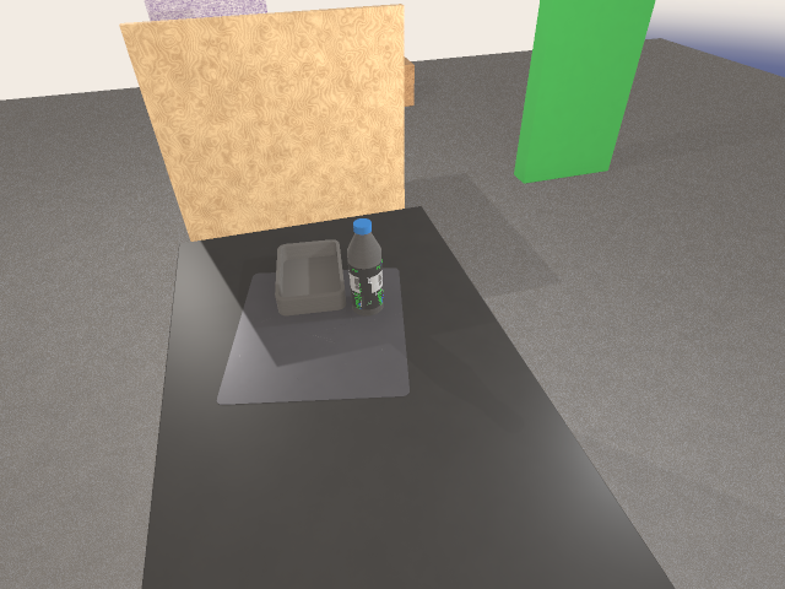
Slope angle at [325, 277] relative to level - 0 deg
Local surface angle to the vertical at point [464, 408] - 90 deg
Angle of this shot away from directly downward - 51 deg
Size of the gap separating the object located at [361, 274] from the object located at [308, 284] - 1.1 cm
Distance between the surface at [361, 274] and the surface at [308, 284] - 17.3 cm
